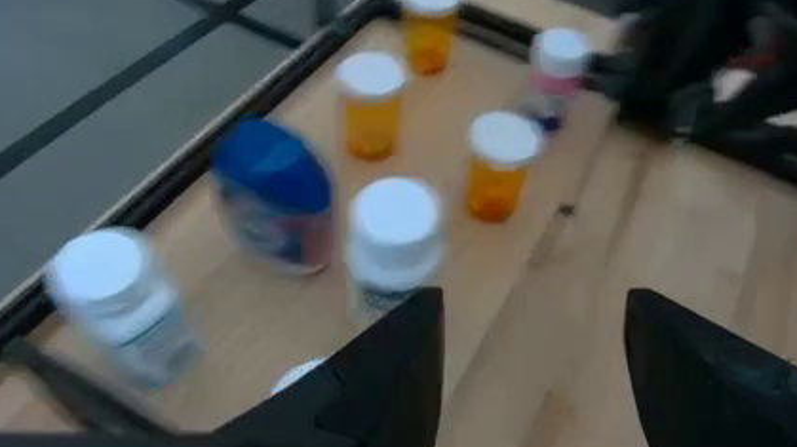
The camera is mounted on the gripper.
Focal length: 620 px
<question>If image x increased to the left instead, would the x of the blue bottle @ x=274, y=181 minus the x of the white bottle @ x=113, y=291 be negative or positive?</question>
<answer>Negative.</answer>
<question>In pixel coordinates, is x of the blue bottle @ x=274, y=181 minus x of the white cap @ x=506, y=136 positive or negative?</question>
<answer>Negative.</answer>
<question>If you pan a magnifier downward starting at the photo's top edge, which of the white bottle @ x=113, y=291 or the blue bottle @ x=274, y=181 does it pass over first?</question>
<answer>The blue bottle.</answer>
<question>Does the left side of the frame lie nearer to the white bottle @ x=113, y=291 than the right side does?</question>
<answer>Yes.</answer>
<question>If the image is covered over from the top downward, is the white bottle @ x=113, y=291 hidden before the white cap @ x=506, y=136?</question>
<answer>No.</answer>
